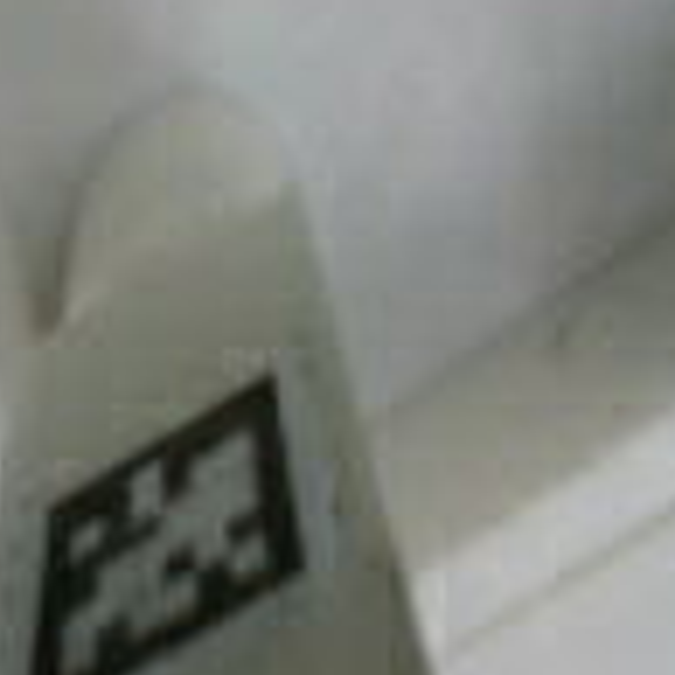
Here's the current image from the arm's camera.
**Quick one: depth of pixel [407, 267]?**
~153 mm

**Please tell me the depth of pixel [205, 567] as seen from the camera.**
~77 mm

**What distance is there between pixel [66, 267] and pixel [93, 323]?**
~35 mm

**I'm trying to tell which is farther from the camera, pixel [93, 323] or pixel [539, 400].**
Pixel [539, 400]

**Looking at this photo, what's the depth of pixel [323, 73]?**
~146 mm

